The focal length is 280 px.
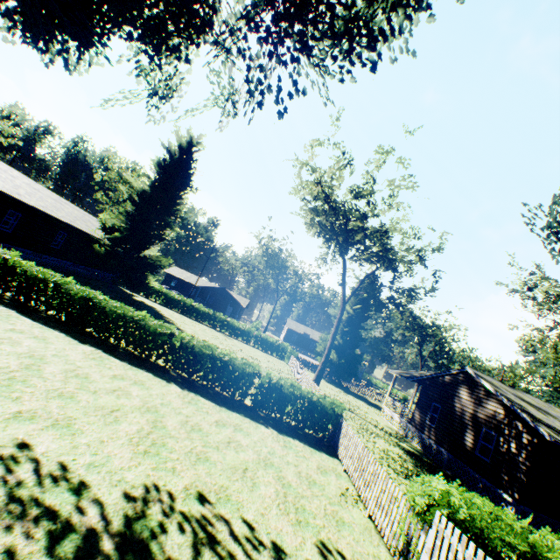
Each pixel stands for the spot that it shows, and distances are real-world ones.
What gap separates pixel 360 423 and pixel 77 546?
19481 mm

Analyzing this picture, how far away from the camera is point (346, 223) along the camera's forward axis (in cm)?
2719

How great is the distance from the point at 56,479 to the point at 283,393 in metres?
9.18

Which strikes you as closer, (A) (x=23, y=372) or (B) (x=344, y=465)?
(A) (x=23, y=372)

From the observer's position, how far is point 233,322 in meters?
38.2

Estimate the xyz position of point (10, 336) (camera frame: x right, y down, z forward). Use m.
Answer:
(-9.03, 1.89, 9.40)

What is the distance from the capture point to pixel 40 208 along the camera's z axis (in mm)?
21172

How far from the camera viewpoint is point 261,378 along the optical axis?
45.1 feet

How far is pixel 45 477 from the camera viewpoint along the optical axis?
486 cm

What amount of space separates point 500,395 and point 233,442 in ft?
51.1

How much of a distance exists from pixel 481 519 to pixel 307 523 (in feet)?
12.7

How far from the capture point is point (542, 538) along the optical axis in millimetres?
6438

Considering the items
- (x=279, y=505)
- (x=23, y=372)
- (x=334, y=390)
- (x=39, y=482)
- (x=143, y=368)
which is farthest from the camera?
(x=334, y=390)

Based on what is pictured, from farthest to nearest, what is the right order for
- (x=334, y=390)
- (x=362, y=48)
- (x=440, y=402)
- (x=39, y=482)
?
(x=334, y=390), (x=440, y=402), (x=362, y=48), (x=39, y=482)

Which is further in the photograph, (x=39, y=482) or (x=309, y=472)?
(x=309, y=472)

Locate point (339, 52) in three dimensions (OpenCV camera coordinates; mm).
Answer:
(1943, -7498, 9211)

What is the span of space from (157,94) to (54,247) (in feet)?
68.5

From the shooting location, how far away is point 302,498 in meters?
7.73

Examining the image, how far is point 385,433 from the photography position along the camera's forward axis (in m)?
20.6

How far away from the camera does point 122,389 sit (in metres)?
9.21

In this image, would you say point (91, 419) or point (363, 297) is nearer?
point (91, 419)

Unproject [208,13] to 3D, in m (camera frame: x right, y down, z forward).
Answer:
(-2.62, -9.78, 10.28)

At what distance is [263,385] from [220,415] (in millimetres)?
2714
